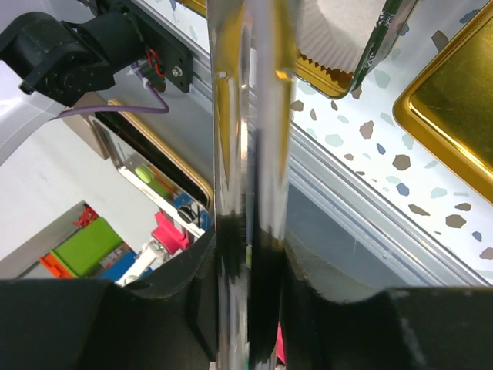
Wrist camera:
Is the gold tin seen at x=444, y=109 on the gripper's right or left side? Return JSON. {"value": "right"}
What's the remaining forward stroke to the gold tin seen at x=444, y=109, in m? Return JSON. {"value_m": 0.089}
